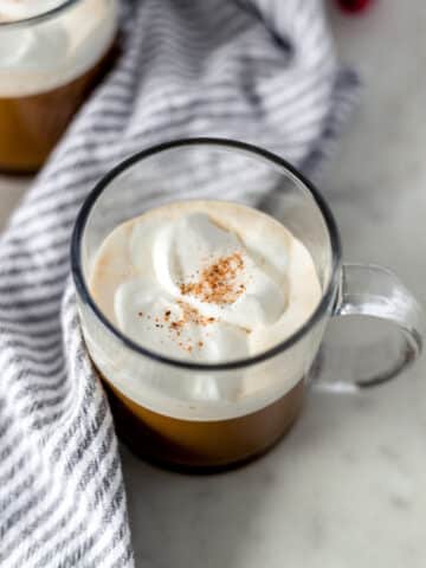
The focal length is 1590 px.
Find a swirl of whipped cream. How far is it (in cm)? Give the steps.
Location: (195, 290)
Edge pixels: (134, 272), (282, 314)
Size in pixels = sqrt((282 - 134)^2 + (314 - 272)^2) = 154 px
Actual size: about 5.0 cm
Depth = focal length * actual size / size in pixels = 1590 * 5.0 / 154 = 51.6 cm
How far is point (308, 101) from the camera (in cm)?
61.6
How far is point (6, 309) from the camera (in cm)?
56.1
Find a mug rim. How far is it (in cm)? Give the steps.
Location: (202, 142)
Edge pixels: (71, 238), (337, 270)
Size in pixels = sqrt((337 - 71)^2 + (270 - 238)^2) = 268 px
Actual size: about 8.5 cm
Depth = focal length * actual size / size in pixels = 1590 * 8.5 / 268 = 50.4 cm
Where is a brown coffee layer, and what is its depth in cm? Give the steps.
Location: (204, 434)
Edge pixels: (118, 434), (291, 425)
Size in pixels = sqrt((291 - 118)^2 + (434 - 425)^2) = 173 px
Actual size: about 5.8 cm
Depth = focal length * actual size / size in pixels = 1590 * 5.8 / 173 = 53.3 cm
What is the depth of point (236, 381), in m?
0.496
